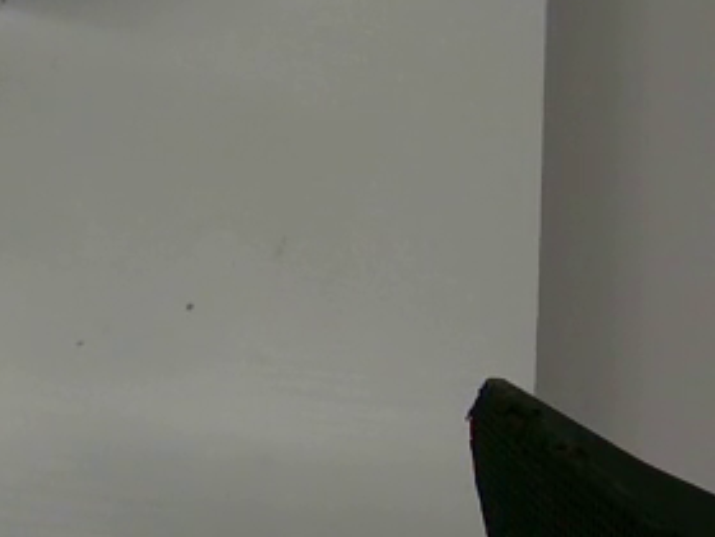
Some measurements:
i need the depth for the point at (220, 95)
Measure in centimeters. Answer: 35.7 cm
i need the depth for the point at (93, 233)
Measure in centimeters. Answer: 32.5 cm
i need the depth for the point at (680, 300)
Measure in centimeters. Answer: 40.8 cm
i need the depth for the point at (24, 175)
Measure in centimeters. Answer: 31.5 cm
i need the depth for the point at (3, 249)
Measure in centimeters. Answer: 30.8 cm
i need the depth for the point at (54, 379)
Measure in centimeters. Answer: 31.3 cm
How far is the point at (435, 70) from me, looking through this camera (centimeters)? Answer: 41.0 cm
